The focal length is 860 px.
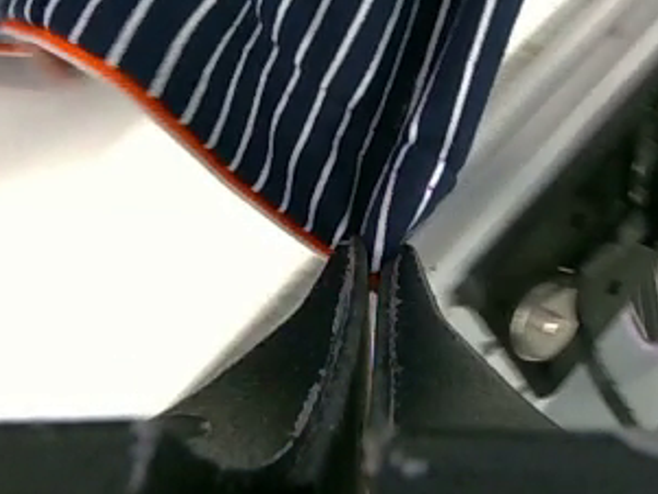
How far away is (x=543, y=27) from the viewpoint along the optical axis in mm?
262

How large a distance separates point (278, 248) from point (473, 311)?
0.262ft

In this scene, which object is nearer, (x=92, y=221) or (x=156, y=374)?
(x=92, y=221)

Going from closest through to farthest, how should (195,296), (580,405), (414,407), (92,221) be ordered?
(414,407), (92,221), (195,296), (580,405)

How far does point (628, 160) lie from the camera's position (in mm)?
292

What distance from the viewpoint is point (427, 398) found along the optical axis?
0.267 ft

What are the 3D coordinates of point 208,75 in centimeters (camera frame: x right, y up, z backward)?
(-2.1, 3.0, -15.1)

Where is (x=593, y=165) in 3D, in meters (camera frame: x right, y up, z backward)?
(0.091, 0.028, -0.286)

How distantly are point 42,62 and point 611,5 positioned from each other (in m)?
0.184

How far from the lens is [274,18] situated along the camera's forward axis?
152 millimetres

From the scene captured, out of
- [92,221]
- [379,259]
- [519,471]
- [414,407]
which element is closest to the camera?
[519,471]

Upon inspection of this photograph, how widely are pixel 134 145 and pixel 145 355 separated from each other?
5.7cm

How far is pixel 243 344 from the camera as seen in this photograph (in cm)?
24.6

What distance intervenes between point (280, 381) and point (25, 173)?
12.9cm

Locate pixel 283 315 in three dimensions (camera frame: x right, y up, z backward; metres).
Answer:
(-0.012, -0.019, -0.250)

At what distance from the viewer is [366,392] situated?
89mm

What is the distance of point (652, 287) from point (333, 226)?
8.33 inches

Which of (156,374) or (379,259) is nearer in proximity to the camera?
(379,259)

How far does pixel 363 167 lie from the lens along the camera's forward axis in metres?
0.155

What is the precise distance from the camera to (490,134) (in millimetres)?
270

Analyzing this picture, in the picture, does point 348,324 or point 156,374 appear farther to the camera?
point 156,374

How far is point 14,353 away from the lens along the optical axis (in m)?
0.212
